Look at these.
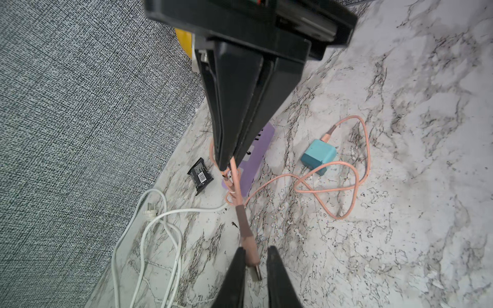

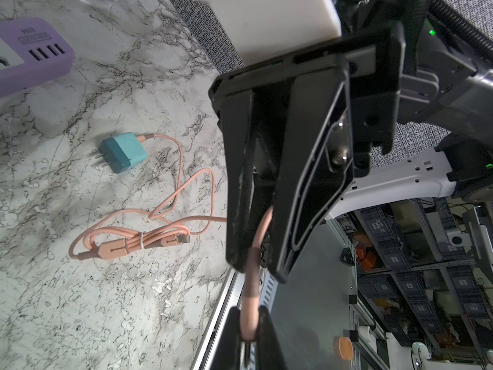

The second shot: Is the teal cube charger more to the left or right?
Left.

